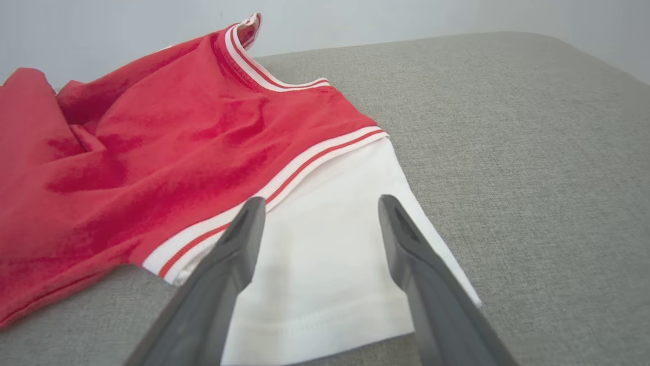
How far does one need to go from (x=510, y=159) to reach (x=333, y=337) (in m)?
0.152

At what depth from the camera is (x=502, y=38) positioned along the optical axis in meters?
0.361

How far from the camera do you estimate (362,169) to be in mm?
171

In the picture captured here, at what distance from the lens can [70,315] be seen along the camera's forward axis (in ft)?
0.446

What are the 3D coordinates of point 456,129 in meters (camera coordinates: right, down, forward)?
(0.095, -0.039, 0.203)

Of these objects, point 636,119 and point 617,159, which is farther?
point 636,119

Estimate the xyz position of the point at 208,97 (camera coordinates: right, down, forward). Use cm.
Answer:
(-9.3, -6.8, 23.0)

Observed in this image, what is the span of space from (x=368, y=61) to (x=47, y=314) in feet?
1.089

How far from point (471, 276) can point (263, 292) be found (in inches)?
3.83

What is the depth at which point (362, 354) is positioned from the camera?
11.2 centimetres

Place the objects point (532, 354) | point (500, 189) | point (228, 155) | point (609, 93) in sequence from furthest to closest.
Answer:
1. point (609, 93)
2. point (228, 155)
3. point (500, 189)
4. point (532, 354)

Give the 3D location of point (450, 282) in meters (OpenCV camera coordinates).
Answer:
(0.032, 0.025, 0.070)

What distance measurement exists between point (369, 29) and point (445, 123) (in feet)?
1.296

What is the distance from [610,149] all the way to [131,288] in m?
0.299

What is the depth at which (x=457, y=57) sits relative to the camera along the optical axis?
0.310 metres

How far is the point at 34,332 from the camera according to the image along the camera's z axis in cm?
13.3

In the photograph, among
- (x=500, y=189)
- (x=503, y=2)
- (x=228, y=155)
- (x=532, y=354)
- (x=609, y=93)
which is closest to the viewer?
(x=532, y=354)

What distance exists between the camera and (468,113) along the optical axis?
0.713 ft

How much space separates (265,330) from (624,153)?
0.794 feet

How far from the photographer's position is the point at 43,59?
21.50 inches

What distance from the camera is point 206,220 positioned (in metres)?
0.147

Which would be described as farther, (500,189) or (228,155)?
(228,155)

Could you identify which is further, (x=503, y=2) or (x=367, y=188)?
(x=503, y=2)
